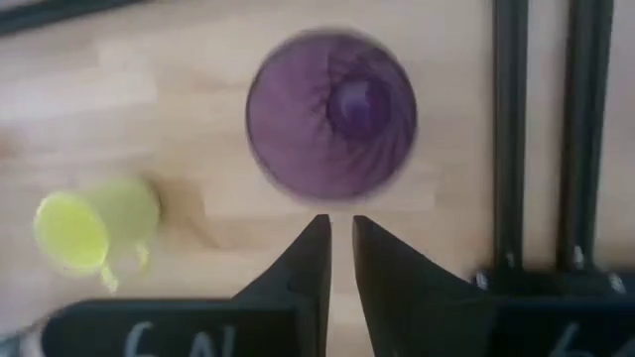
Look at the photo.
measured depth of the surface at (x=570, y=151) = 10.2in
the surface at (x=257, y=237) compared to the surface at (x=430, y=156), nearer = The surface at (x=430, y=156)
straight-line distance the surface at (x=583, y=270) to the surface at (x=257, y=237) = 12.3in
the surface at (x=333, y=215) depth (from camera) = 13.4in
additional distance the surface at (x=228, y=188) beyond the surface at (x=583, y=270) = 3.4in
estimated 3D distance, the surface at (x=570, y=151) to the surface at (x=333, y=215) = 8.4in
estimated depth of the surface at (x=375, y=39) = 11.1in
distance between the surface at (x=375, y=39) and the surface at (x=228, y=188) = 8.5in
